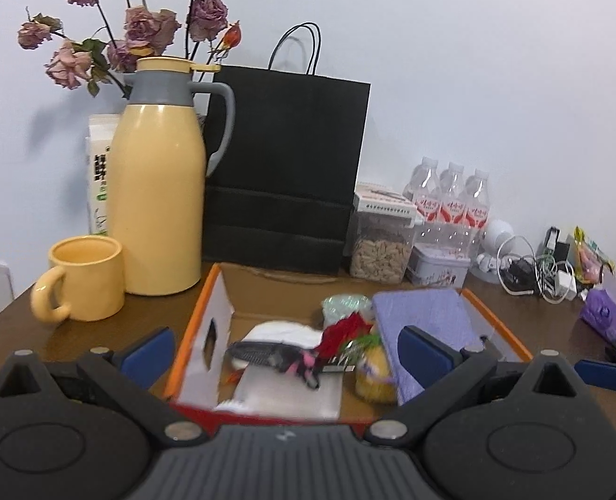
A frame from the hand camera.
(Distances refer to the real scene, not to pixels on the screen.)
straight-line distance the spot at (435,399) to the spot at (516,324)	571 mm
the spot at (439,229)/the spot at (136,109) closer to camera	the spot at (136,109)
viewer distance to the spot at (161,163)	389 mm
